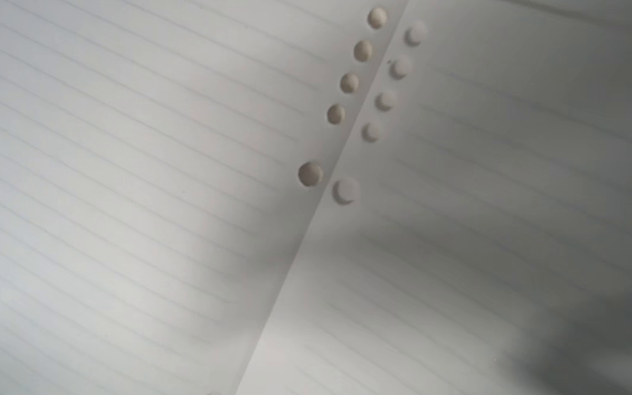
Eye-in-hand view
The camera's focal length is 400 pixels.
Q: What's the z-distance of the surface at (x=201, y=351) from the camera?
A: ~14.1cm
Q: Give me the depth of the surface at (x=429, y=133).
A: ~12.2cm
Q: depth from camera for the surface at (x=238, y=22)
A: ~12.8cm
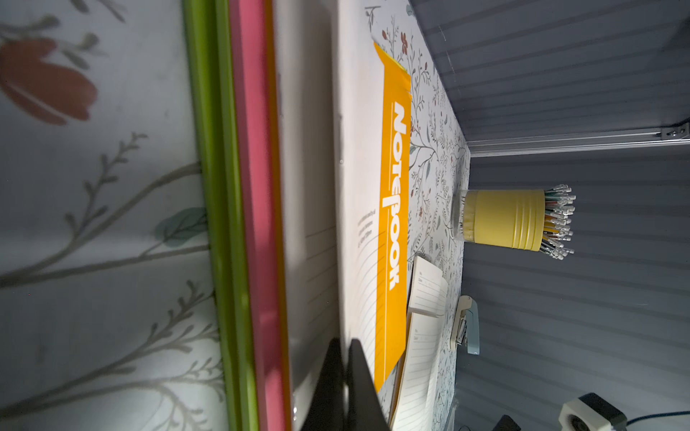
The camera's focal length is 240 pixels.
Q: What's the z-distance of the surface at (x=477, y=80) from the camera?
A: ~45.0cm
Q: Give me the depth of the surface at (x=382, y=358).
A: ~14.2cm
Q: depth from camera for the surface at (x=515, y=368)
A: ~71.6cm
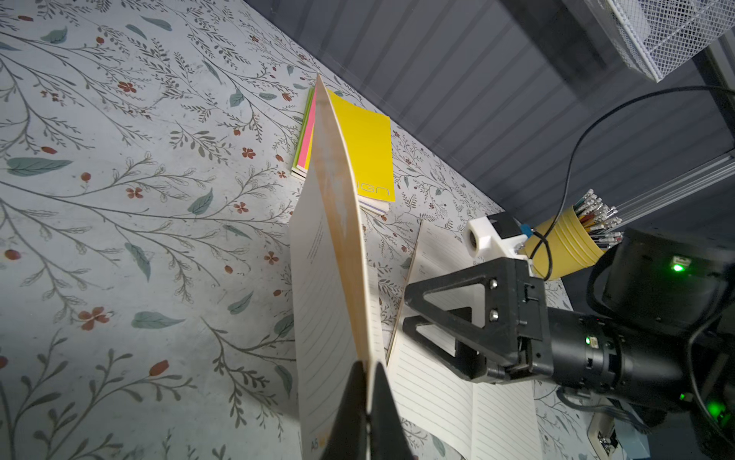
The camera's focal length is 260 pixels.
Q: What's the z-distance of the surface at (x=427, y=176) from the camera?
A: ~56.8cm
Q: Give me the depth of the surface at (x=485, y=32).
A: ~50.8cm
Q: depth from camera for the surface at (x=440, y=227)
A: ~50.1cm
